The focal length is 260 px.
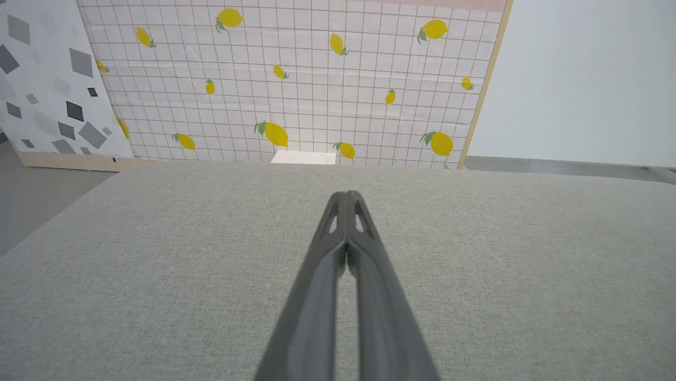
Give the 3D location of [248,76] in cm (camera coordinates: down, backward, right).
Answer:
(-32.3, -80.6, -27.1)

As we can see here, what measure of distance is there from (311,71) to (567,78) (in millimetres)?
971

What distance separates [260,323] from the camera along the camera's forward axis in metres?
0.19

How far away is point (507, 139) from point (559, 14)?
0.46 metres

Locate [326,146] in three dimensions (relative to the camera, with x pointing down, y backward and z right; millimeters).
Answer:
(-121, -924, -31)

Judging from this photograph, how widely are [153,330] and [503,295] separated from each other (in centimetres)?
28.5

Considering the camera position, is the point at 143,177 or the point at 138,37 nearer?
the point at 143,177

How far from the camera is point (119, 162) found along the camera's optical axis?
3.260 feet

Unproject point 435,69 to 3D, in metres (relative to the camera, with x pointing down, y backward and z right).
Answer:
(-0.334, -0.774, 0.304)

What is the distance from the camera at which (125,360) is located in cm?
17.0

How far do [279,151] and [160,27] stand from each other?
1.642ft

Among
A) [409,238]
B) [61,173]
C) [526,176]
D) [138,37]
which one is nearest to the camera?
[409,238]

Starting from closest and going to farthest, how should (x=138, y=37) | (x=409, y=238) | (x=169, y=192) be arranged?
(x=409, y=238)
(x=169, y=192)
(x=138, y=37)

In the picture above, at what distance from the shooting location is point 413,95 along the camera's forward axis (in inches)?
32.22

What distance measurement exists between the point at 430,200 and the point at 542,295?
152 mm

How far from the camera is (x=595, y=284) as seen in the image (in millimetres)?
228

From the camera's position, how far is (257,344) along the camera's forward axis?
18.2 cm

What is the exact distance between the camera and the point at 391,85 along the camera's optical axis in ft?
2.64

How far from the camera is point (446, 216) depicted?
308 mm

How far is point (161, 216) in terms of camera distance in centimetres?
30.1

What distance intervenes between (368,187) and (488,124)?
0.93 metres

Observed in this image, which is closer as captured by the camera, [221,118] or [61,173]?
[221,118]

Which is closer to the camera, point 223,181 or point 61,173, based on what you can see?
point 223,181
